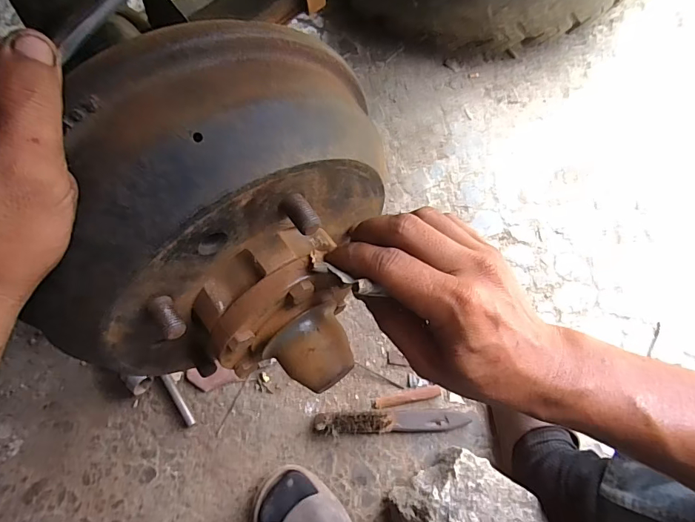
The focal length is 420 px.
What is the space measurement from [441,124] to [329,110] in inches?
26.13

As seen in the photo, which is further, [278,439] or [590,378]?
[278,439]

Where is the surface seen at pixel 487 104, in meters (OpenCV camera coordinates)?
(0.290, -0.324, 0.861)

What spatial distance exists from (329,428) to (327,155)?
0.48m

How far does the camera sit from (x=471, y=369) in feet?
0.74

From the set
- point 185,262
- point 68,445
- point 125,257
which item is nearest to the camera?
point 125,257

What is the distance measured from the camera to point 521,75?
0.88 metres

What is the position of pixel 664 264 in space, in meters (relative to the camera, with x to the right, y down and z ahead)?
(0.553, 0.006, 0.726)

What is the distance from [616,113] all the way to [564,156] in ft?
0.50

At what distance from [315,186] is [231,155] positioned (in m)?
0.06

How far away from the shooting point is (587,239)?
0.75 meters

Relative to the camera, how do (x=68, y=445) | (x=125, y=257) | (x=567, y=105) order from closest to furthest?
(x=125, y=257), (x=68, y=445), (x=567, y=105)

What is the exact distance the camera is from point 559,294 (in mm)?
717

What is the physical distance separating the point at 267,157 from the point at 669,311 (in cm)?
76.6

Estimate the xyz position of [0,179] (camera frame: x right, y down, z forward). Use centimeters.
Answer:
(-13.4, -3.2, 16.1)

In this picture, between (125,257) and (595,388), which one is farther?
(595,388)

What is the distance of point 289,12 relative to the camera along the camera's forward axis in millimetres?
488

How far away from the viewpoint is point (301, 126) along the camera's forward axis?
0.22m

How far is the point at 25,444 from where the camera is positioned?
634 millimetres

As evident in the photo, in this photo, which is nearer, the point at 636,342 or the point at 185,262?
the point at 185,262

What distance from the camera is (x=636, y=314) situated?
2.297ft

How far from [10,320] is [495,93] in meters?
0.91

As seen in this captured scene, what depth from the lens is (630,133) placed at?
81.6 cm
